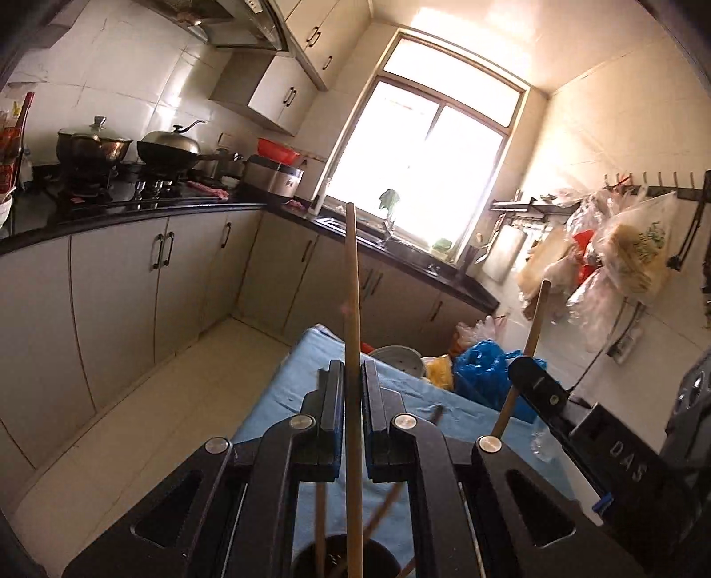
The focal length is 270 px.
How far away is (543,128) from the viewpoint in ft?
4.61

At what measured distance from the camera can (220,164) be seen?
1377 mm

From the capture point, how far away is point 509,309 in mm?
1269

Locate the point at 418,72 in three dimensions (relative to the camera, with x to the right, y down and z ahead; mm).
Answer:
(521, -1806, 1595)

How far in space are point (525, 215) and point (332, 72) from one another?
1.65m

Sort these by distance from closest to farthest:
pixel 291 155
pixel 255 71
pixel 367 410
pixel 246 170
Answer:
pixel 367 410
pixel 255 71
pixel 246 170
pixel 291 155

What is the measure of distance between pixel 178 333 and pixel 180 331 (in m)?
0.02

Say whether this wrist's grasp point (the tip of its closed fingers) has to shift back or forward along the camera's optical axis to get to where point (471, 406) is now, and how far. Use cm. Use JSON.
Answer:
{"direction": "forward", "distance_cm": 43.0}

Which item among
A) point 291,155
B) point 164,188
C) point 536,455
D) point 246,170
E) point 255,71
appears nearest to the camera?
point 536,455

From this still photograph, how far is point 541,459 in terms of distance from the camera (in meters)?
0.45

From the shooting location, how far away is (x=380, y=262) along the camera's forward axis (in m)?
1.45

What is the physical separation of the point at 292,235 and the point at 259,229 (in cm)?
21.2

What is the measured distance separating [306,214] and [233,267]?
0.52 meters

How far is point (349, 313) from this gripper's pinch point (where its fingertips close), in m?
0.03

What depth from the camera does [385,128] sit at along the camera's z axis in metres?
1.80

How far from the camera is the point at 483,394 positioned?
0.79 meters

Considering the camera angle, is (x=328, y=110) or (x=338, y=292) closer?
(x=338, y=292)

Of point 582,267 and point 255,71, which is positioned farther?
point 255,71

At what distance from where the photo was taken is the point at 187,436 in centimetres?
80.6

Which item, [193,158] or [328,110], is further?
[328,110]

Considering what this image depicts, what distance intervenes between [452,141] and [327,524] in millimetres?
2226

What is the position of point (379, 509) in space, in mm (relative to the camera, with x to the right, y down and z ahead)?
(32, 258, 258)

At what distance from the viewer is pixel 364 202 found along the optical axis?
1.99m

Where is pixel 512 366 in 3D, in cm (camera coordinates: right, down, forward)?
(9.0, 3.9, 13.2)

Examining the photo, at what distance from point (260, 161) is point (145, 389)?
4.307 ft

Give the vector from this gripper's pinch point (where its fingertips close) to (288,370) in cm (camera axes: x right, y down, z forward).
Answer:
(-10.6, 8.5, 29.9)

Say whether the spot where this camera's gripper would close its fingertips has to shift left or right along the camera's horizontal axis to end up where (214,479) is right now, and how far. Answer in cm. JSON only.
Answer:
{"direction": "left", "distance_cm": 3.6}
